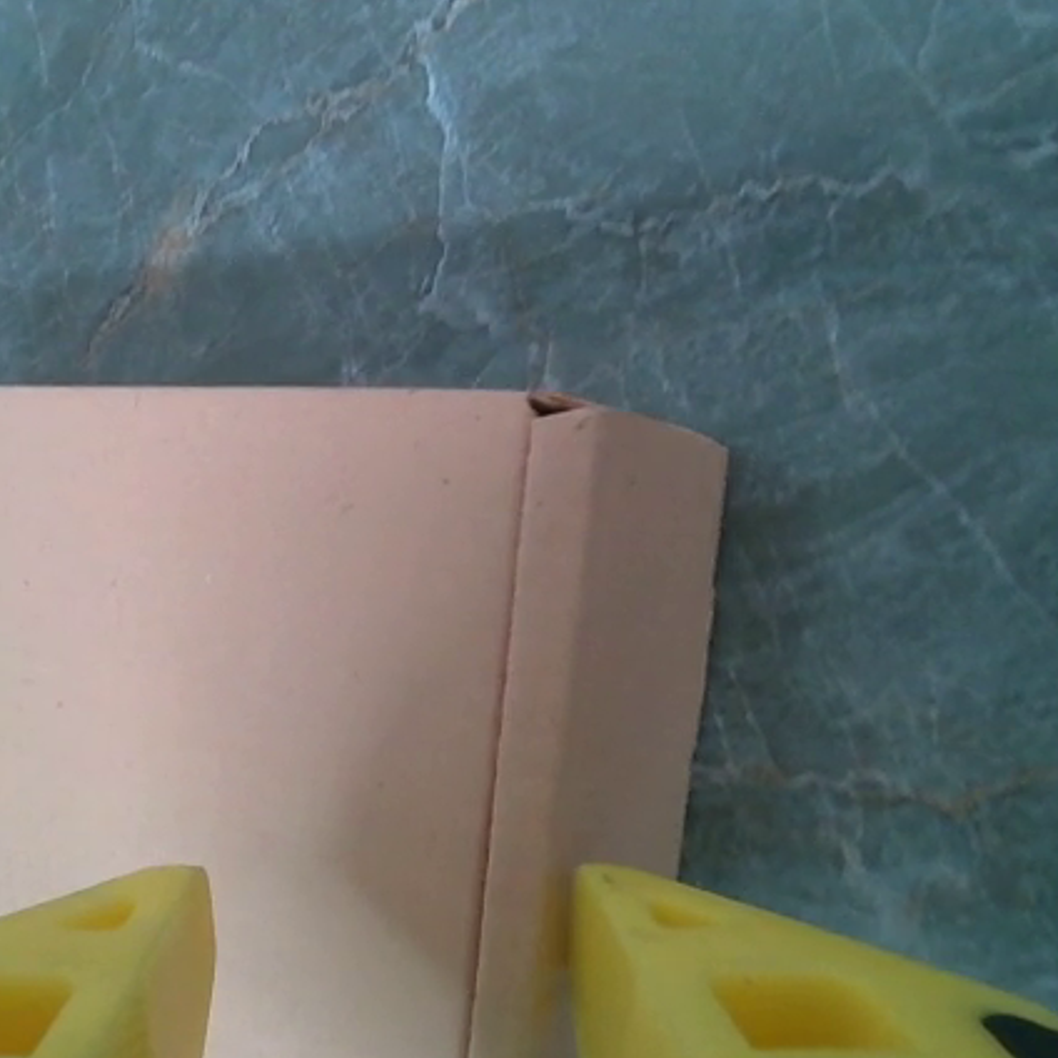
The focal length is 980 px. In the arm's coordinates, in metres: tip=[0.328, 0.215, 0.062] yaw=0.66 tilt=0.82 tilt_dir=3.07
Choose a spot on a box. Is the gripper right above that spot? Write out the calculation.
Box: pixel (345, 650)
Where the gripper would land: (430, 894)
Error right in the picture ≈ -0.010 m
Error up in the picture ≈ 0.024 m
Picture right, in the arm's axes = (cos(yaw), sin(yaw)) = (cos(0.66), sin(0.66)) = (0.790, 0.613)
Picture up, in the arm's axes = (-sin(yaw), cos(yaw)) = (-0.613, 0.790)
Move = error right · picture right + error up · picture up = -0.010 · (0.790, 0.613) + 0.024 · (-0.613, 0.790) = (-0.023, 0.013) m
New position = tip + move = (0.328, 0.215) + (-0.023, 0.013) = (0.305, 0.228) m
Length of the move = √((-0.023)² + 0.013²) = 0.026 m
Lined up (within 0.02 m)? 0.026 ≥ 0.02, so no
